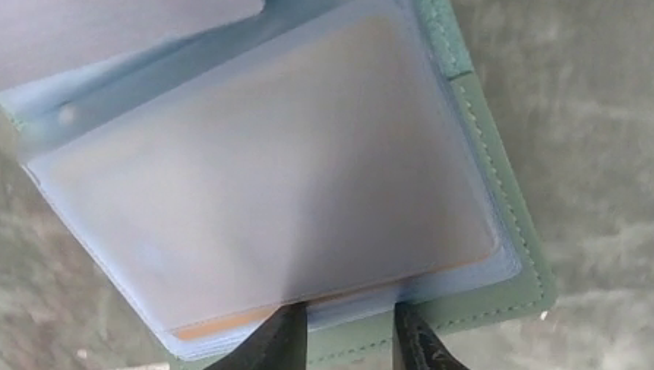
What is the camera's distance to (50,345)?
18.6cm

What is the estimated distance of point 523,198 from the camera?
0.437ft

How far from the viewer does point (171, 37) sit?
0.122 meters

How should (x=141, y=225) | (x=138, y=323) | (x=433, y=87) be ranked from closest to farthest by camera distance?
(x=433, y=87), (x=141, y=225), (x=138, y=323)

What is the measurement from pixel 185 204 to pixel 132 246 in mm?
18

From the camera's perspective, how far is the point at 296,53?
0.380 feet

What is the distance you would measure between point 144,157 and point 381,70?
0.169 ft

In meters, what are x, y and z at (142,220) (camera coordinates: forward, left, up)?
(0.138, 0.039, -0.008)

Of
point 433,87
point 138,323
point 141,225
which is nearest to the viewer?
point 433,87

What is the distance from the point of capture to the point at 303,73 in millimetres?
117

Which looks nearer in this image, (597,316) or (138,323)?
(597,316)

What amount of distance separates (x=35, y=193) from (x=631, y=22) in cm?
14.4

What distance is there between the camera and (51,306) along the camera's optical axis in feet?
0.591

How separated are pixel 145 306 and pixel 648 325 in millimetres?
117

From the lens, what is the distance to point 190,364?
16.6 centimetres

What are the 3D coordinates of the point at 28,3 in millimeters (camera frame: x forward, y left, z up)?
(117, 52, 31)

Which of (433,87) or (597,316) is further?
(597,316)

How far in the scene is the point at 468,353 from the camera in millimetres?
152

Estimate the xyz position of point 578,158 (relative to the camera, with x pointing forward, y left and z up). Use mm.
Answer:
(129, -53, 5)

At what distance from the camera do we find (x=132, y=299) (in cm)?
15.1

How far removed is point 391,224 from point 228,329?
52 millimetres

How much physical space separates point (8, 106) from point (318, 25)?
0.258ft
